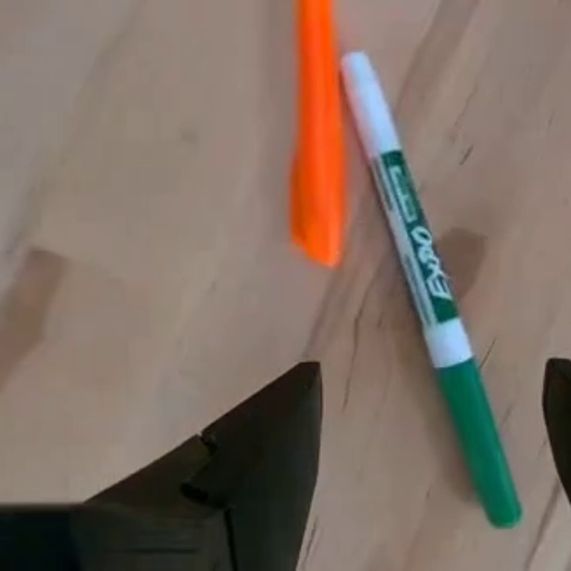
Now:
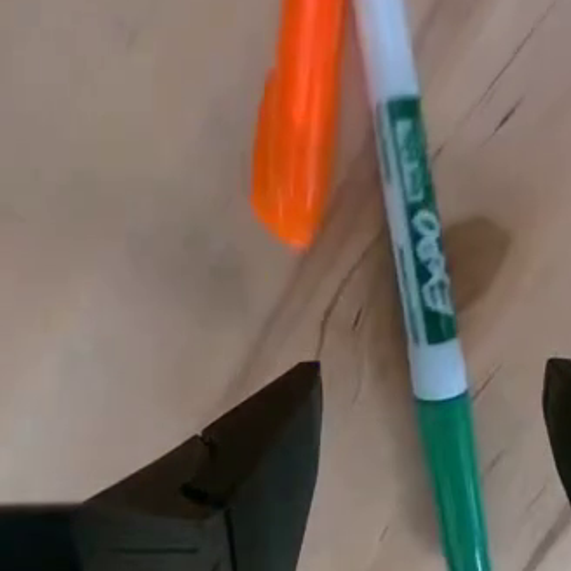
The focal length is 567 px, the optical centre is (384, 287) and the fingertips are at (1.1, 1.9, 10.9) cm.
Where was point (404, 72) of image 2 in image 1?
[389, 135]
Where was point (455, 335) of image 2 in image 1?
[457, 314]
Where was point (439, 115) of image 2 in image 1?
[418, 160]
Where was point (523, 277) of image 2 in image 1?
[500, 267]
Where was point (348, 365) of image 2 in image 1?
[380, 354]
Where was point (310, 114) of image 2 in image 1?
[328, 173]
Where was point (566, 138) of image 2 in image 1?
[511, 164]
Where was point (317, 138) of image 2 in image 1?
[334, 188]
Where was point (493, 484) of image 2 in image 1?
[510, 433]
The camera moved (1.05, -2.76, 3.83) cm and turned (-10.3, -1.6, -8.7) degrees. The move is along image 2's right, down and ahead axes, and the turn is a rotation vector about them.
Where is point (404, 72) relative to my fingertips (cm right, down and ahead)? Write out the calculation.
Same point in image 1: (389, 135)
Lens distortion: small
Corrected for the turn = (389, 135) rotated by (10.3, 1.6, 8.7) degrees = (438, 23)
Parallax in y = 23 - 72 = -49 px
Pixels from centre = 23 - 287 = -264 px
Depth = (focal length * move down - pixels from centre * move ahead) / parallax = (567 * (-2.76) - (-264) * 3.83) / (-49) = (-1564.92 - (-1011.12)) / (-49) = -553.8 / (-49) = 11.3 cm
Right of the camera = (x - centre x) * depth / focal length = (404 - 384) * 11.3 / 567 = 0.4 cm
Down from the camera = (y - centre y) * depth / focal length = (72 - 287) * 11.3 / 567 = -4.3 cm
From the fingertips = (right, down, depth) - fingertips = (0.4, -4.3, 11.3) - (1.1, 1.9, 10.9) = (-0.7, -6.2, 0.4) cm
Between the fingers? no
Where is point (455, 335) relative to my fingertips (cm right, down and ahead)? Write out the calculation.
Same point in image 1: (457, 314)
Lens distortion: small
Corrected for the turn = (457, 314) rotated by (10.3, 1.6, 8.7) degrees = (476, 224)
Parallax in y = 224 - 335 = -111 px
Pixels from centre = 224 - 287 = -63 px
Depth = (focal length * move down - pixels from centre * move ahead) / parallax = (567 * (-2.76) - (-63) * 3.83) / (-111) = (-1564.92 - (-241.29)) / (-111) = -1323.63 / (-111) = 11.9 cm
Right of the camera = (x - centre x) * depth / focal length = (455 - 384) * 11.9 / 567 = 1.5 cm
Down from the camera = (y - centre y) * depth / focal length = (335 - 287) * 11.9 / 567 = 1.0 cm
From the fingertips = (right, down, depth) - fingertips = (1.5, 1.0, 11.9) - (1.1, 1.9, 10.9) = (0.4, -0.9, 1.0) cm
Between the fingers? maybe
